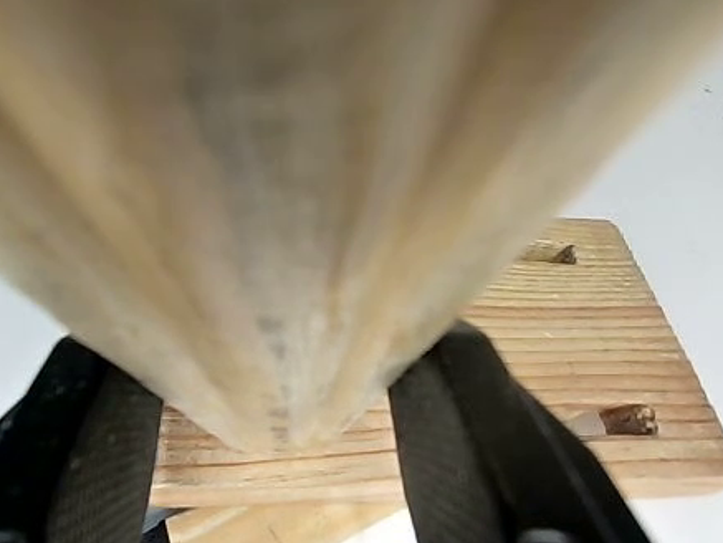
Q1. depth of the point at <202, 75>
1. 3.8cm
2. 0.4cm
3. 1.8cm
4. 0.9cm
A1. 1. 3.8cm

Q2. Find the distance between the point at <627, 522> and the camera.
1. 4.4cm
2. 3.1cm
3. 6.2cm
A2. 3. 6.2cm

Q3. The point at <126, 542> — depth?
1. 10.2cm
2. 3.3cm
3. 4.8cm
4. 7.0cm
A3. 4. 7.0cm

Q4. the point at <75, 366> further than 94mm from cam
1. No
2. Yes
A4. 1. No

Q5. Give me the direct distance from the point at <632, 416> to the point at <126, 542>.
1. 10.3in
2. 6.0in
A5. 2. 6.0in

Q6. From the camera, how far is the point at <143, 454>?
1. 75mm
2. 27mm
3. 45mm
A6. 1. 75mm

